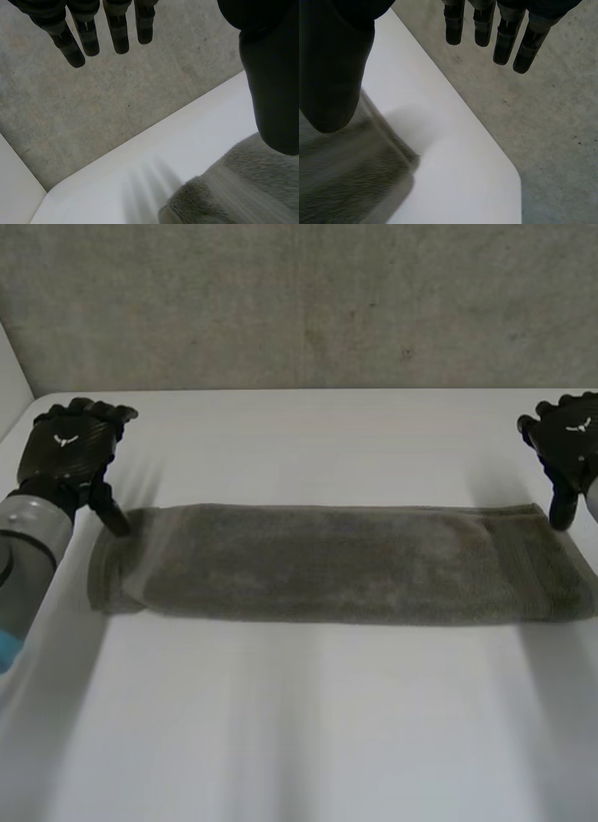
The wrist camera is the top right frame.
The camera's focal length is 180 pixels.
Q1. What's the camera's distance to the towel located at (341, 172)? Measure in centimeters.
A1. Roughly 20.4 cm.

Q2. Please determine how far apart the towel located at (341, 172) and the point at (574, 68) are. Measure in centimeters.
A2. Roughly 58.9 cm.

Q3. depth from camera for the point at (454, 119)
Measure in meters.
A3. Roughly 0.501 m.

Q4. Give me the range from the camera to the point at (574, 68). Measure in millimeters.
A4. Roughly 504 mm.

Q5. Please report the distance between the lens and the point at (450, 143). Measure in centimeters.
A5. Roughly 40.5 cm.

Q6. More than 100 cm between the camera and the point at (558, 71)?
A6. No.

